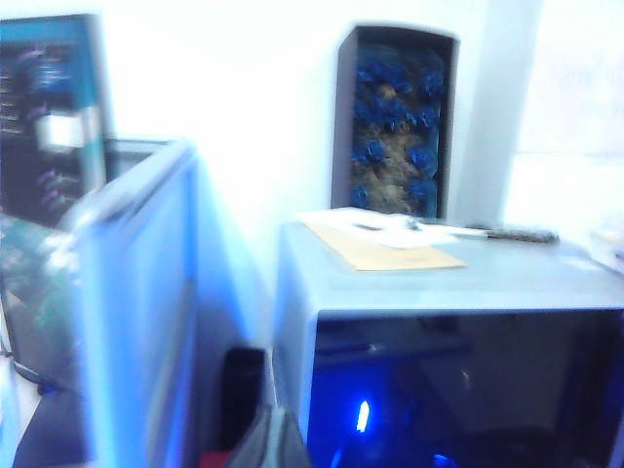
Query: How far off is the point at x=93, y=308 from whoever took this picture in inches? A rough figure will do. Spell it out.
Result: Eleven inches
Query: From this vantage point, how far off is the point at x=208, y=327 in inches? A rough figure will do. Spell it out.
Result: Thirty-nine inches
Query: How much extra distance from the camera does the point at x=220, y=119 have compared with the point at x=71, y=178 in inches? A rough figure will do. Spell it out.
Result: Fourteen inches
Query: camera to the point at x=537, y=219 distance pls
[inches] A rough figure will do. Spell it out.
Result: Thirty-five inches
